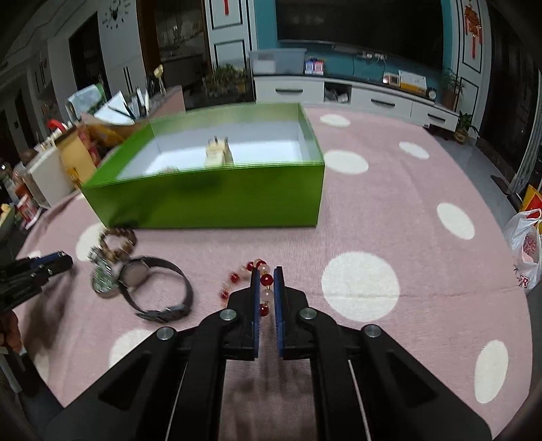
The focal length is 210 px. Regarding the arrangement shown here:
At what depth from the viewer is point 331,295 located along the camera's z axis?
15.6 centimetres

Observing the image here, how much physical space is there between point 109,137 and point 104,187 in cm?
34.3

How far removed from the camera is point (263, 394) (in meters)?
0.105

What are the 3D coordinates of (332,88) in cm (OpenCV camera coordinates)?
(56.6, -114.7, 149.7)

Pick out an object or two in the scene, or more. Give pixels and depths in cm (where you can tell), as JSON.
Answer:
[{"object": "red bead bracelet", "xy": [234, 278]}, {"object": "plastic bag", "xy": [525, 248]}, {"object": "TV cabinet", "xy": [373, 98], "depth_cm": 140.0}]

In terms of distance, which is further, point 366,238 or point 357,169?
point 357,169

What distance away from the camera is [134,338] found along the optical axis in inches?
5.15

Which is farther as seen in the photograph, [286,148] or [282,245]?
[286,148]

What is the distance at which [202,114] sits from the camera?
309 mm

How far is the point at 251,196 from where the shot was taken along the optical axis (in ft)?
0.592

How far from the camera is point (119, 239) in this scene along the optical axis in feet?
0.694

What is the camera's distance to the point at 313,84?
145.0cm

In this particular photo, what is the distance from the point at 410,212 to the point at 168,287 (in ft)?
0.911

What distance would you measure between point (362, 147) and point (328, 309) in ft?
0.969

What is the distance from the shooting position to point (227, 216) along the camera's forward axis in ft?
0.652

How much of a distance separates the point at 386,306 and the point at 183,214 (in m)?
0.206

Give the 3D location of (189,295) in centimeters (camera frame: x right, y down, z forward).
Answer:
(-6.3, 6.0, 15.2)

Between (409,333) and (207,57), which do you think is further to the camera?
(207,57)
